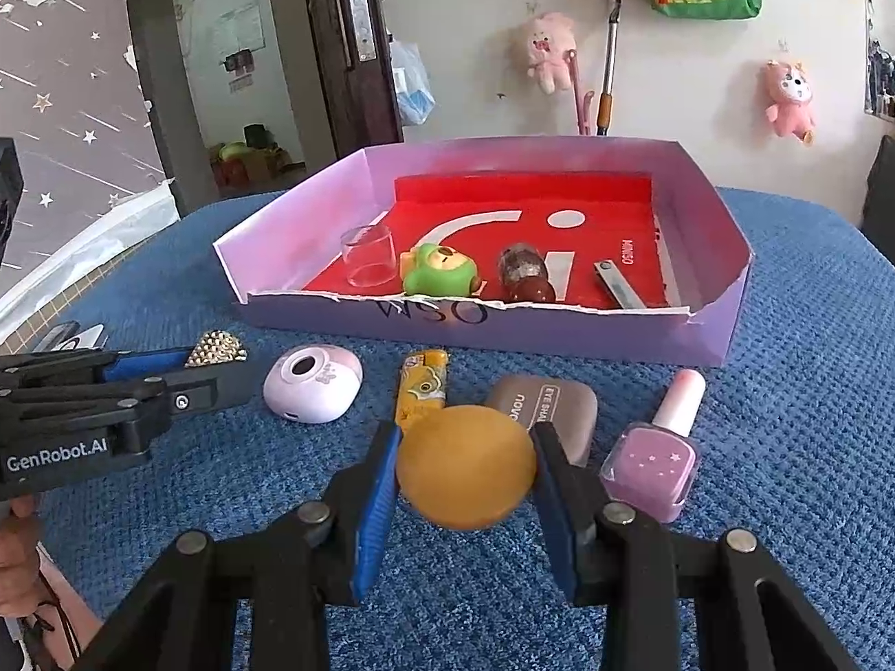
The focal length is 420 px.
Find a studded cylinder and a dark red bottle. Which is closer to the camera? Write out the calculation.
Studded cylinder: at (216, 349), depth ≈ 15.7 cm
Dark red bottle: at (525, 273), depth ≈ 24.3 cm
Compare the depths: 15.7 < 24.3
Answer: studded cylinder
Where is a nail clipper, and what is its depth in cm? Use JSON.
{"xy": [618, 283], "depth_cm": 24.1}
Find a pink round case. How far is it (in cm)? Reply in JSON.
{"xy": [313, 384], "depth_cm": 18.9}
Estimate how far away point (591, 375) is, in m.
0.200
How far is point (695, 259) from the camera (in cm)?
24.9
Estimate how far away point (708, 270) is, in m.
0.221
